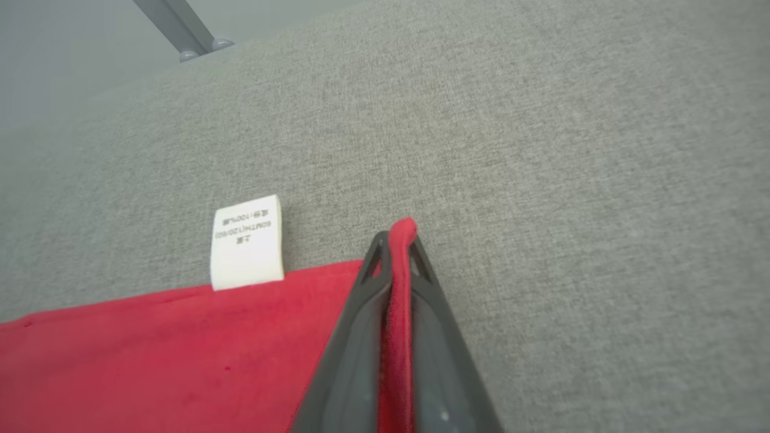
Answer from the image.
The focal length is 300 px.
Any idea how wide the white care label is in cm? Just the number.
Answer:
2.7
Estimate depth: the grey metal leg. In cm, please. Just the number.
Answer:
47.1
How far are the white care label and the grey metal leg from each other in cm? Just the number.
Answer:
55.7
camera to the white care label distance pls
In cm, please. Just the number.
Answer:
10.8
